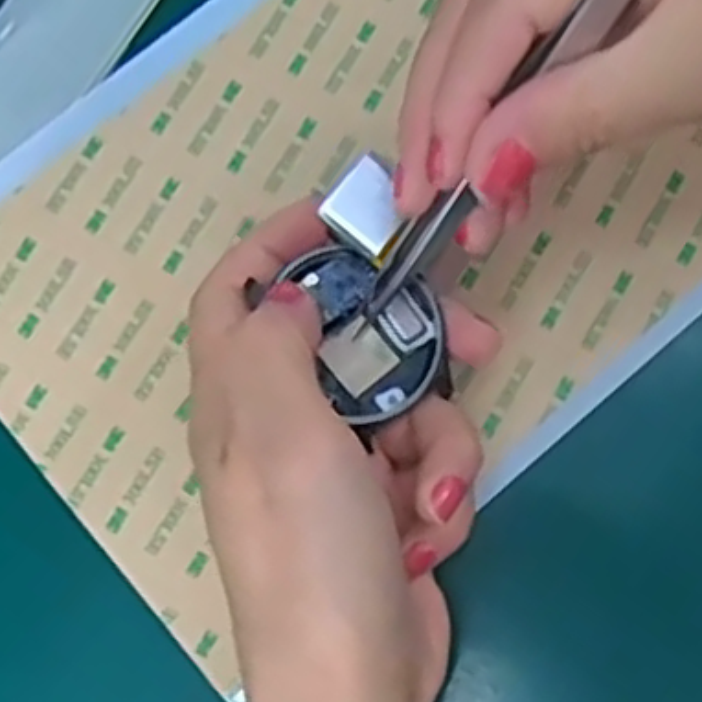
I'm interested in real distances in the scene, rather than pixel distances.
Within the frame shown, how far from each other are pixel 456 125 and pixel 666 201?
106mm

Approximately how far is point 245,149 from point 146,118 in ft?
0.103

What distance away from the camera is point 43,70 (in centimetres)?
38.7

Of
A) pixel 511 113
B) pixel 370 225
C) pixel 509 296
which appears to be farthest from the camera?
pixel 509 296

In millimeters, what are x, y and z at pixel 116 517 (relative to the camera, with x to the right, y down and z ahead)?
(-64, 46, 311)

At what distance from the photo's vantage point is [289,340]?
24.0 centimetres

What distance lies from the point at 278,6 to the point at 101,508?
158 millimetres

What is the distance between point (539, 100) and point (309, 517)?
0.318 ft

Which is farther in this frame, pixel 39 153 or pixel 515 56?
pixel 39 153

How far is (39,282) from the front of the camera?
13.04 inches

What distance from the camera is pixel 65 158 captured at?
338 mm

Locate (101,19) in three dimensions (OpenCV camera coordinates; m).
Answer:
(-0.083, -0.113, 0.394)

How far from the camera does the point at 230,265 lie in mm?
279

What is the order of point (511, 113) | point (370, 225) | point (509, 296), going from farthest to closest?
point (509, 296)
point (370, 225)
point (511, 113)

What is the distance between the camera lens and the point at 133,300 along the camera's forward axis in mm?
327

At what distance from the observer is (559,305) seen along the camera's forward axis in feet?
1.007

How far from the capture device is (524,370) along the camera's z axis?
0.304m

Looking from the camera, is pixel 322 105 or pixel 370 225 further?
pixel 322 105

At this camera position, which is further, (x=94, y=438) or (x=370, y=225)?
(x=94, y=438)

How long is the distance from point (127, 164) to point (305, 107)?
55 millimetres

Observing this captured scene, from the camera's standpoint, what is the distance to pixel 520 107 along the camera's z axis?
0.733ft

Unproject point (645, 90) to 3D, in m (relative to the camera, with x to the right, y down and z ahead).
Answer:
(0.062, -0.054, 0.227)

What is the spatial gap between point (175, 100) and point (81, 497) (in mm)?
120
